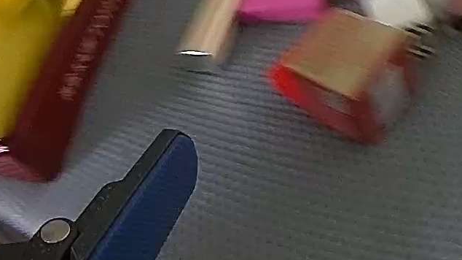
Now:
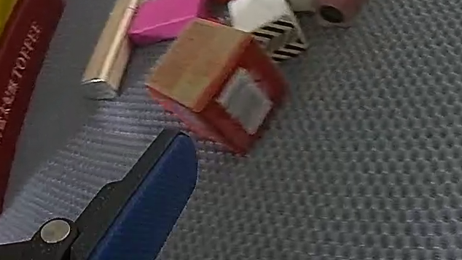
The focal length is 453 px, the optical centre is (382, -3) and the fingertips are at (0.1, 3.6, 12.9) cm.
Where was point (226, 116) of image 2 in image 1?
[369, 107]
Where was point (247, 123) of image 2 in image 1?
[381, 115]
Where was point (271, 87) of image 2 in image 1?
[409, 85]
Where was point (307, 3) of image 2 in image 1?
[441, 11]
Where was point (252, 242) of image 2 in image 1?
[373, 227]
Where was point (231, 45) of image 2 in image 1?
[382, 40]
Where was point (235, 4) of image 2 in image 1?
[371, 0]
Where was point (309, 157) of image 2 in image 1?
[431, 154]
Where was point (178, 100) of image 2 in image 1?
[326, 85]
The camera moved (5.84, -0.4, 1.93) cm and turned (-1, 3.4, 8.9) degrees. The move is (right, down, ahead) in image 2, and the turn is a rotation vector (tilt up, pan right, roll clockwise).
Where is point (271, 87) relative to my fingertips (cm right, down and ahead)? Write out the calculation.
Match in image 1: (409, 85)
Lens distortion: small
Without the rotation = (409, 85) rotated by (1, -3.4, -8.9) degrees = (395, 74)
Shift in x = 395 - 271 = 124 px
Pixels from centre = 395 - 382 = 13 px
Depth = (focal length × move right - pixels from centre × move ahead) / shift = (453 × 5.84 - 13 × 1.93) / 124 = (2645.52 - 25.09) / 124 = 2620.43 / 124 = 21.1 cm
Right of the camera ≈ -5.4 cm
Down from the camera ≈ 4.3 cm
Offset = (right, down, depth) - fingertips = (-5.4, 4.3, 21.1) - (0.1, 3.6, 12.9) = (-5.5, 0.7, 8.2) cm
Is that point where the fingertips would close? no
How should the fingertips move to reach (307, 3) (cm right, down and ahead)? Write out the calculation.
Match in image 1: (441, 11)
Lens distortion: small
Without the rotation = (441, 11) rotated by (1, -3.4, -8.9) degrees = (415, -4)
Shift in x = 415 - 307 = 108 px
Pixels from centre = 415 - 382 = 33 px
Depth = (focal length × move right - pixels from centre × move ahead) / shift = (453 × 5.84 - 33 × 1.93) / 108 = (2645.52 - 63.69) / 108 = 2581.83 / 108 = 23.9 cm
Right of the camera = (x - centre x) × depth / focal length = (307 - 382) × 23.9 / 453 = -4.0 cm
Down from the camera = (y - centre y) × depth / focal length = (3 - (-3)) × 23.9 / 453 = 0.3 cm
Offset = (right, down, depth) - fingertips = (-4.0, 0.3, 23.9) - (0.1, 3.6, 12.9) = (-4.1, -3.3, 11.0) cm
Is that point where the fingertips would close? no
